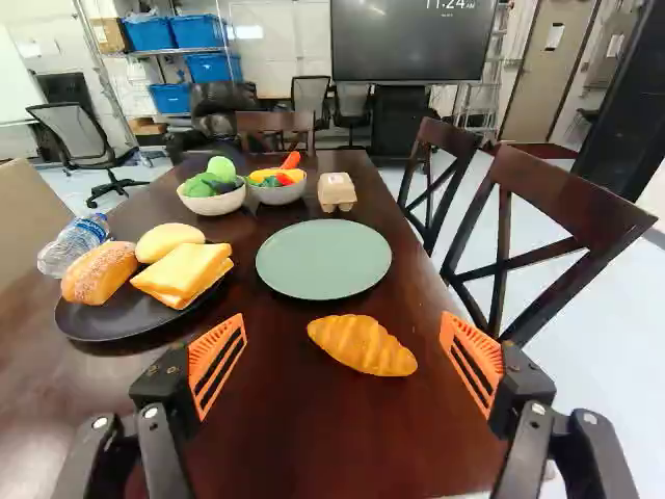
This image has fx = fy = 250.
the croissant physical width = 6.4 centimeters
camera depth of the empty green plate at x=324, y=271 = 44.7 centimeters
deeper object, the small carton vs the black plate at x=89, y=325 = The small carton
